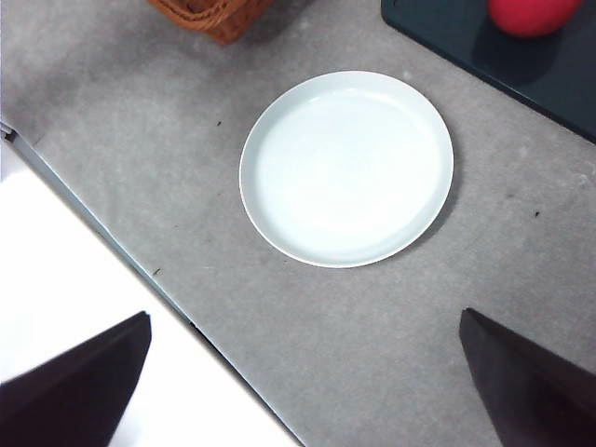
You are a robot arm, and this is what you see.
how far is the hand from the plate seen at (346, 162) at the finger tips roughly 11 inches
